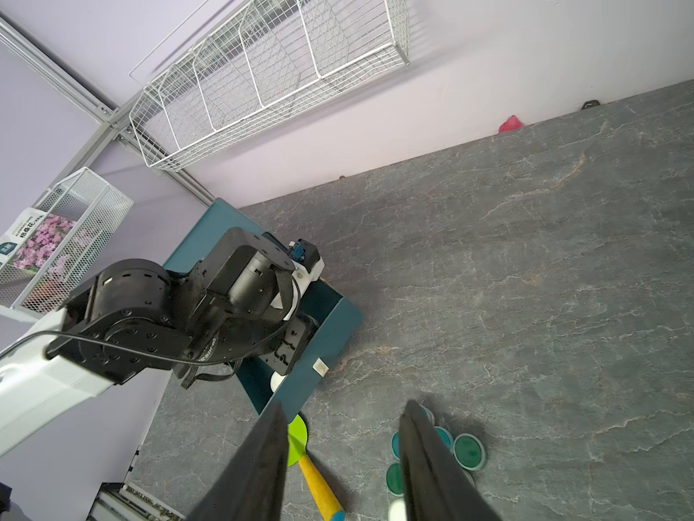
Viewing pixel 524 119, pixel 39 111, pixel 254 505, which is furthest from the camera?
pixel 39 111

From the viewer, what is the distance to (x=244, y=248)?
0.807 feet

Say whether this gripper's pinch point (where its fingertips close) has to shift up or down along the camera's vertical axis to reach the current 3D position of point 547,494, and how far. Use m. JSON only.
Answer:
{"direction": "down", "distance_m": 0.184}

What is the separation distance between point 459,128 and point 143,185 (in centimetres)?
81.2

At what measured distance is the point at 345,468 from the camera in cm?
42.9

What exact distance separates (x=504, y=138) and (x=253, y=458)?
660 millimetres

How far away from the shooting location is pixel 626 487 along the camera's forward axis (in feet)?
0.981

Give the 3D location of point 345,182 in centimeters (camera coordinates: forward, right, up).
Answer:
(75.1, -0.6, 18.9)

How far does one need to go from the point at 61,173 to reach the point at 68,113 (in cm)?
14.3

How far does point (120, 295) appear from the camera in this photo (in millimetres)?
216

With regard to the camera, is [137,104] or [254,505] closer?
[254,505]

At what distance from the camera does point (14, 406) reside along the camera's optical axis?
0.187 m

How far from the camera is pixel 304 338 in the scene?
1.126ft

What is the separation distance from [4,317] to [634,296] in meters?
1.016

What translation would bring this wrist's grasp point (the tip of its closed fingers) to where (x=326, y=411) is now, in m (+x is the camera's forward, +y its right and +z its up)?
(0.385, -0.032, -0.181)

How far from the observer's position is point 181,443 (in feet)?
1.972

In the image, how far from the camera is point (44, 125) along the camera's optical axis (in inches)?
24.45

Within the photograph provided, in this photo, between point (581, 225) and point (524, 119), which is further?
point (524, 119)

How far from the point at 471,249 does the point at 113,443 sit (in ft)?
2.819

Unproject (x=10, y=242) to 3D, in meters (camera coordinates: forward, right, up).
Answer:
(0.522, -0.623, 0.031)

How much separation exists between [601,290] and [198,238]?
602 mm

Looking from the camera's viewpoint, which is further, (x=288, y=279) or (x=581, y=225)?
(x=581, y=225)

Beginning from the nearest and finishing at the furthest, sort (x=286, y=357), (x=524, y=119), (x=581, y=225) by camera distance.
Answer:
(x=286, y=357), (x=581, y=225), (x=524, y=119)

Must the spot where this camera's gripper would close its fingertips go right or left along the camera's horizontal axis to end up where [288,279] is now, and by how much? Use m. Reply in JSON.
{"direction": "left", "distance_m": 0.052}

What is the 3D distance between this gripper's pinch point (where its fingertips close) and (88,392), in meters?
0.216

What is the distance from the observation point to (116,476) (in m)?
0.660

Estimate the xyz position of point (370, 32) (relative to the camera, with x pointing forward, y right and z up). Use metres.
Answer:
(0.491, 0.039, 0.363)
